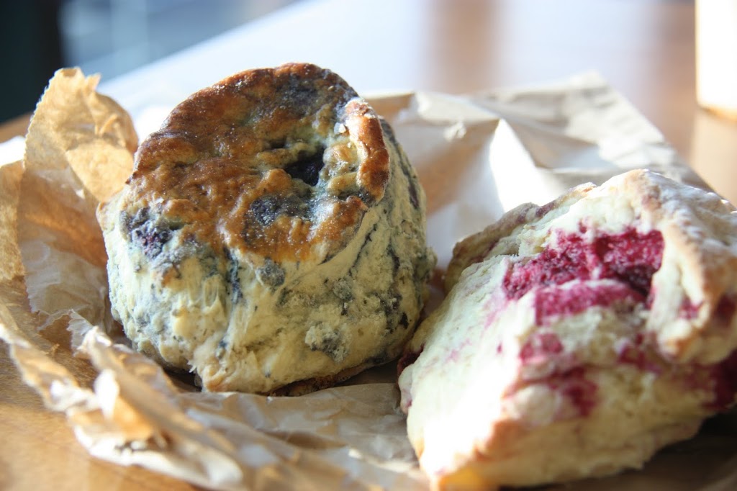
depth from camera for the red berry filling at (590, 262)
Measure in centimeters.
I'd say 25.1cm.

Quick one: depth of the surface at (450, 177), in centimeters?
I'd say 36.4cm.

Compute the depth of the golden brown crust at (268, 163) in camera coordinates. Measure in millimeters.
It's 281mm away.

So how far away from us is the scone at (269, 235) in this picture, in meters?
0.263m or so.

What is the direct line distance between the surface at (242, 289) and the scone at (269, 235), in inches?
0.5in

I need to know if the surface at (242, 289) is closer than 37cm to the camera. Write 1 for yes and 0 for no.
1

